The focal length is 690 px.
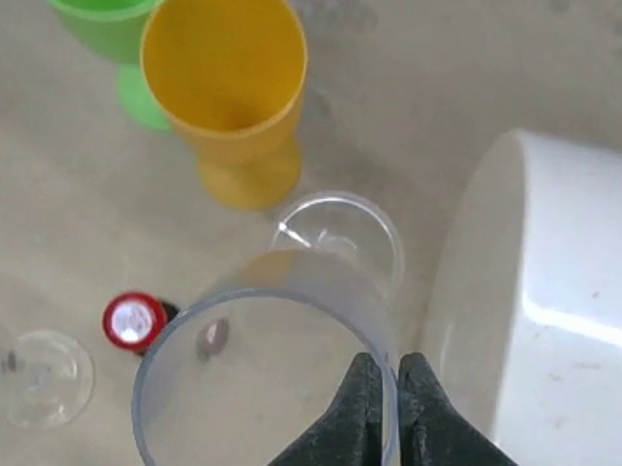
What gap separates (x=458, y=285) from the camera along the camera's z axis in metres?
0.370

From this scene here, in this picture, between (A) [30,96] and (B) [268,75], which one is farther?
(A) [30,96]

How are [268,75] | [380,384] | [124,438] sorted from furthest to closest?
[124,438]
[268,75]
[380,384]

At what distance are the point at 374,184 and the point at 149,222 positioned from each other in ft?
0.536

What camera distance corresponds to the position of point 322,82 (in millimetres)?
529

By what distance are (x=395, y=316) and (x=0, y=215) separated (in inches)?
11.15

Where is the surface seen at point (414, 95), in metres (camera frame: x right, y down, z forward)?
(0.080, -0.105, 0.528)

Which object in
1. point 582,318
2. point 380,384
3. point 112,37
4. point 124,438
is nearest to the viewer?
point 380,384

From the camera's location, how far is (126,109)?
0.520 meters

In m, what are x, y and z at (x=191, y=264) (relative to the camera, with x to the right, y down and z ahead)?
(-0.083, 0.023, 0.497)

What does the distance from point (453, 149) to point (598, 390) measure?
30.8 centimetres

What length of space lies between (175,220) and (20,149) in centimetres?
11.9

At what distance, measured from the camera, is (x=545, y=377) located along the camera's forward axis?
9.32 inches

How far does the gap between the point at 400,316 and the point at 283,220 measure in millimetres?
109

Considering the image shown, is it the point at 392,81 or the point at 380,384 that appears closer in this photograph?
the point at 380,384

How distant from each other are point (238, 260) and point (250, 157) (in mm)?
127

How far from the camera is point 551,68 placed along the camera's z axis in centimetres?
53.6

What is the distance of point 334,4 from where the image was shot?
543mm

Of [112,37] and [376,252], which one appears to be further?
[376,252]

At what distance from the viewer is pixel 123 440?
47.0cm

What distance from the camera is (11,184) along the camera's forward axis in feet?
1.664

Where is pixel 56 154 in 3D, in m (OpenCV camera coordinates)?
(-0.178, -0.054, 0.513)

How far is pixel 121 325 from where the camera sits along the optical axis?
0.413 metres
